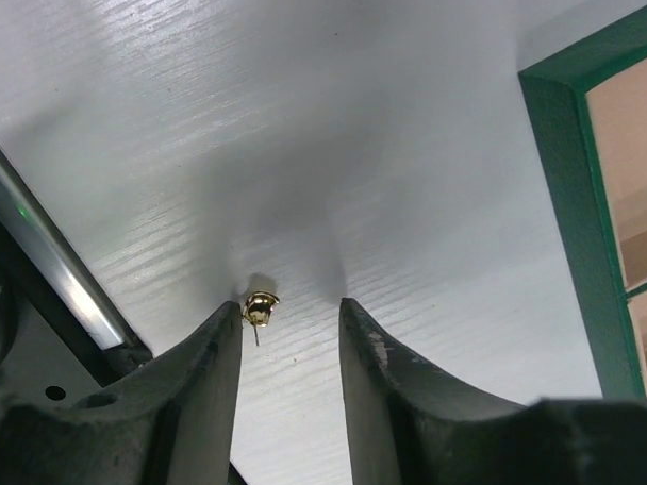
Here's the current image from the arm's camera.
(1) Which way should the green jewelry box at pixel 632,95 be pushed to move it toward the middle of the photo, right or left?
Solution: left
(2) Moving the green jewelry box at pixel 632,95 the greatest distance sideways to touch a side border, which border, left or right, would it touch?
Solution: left
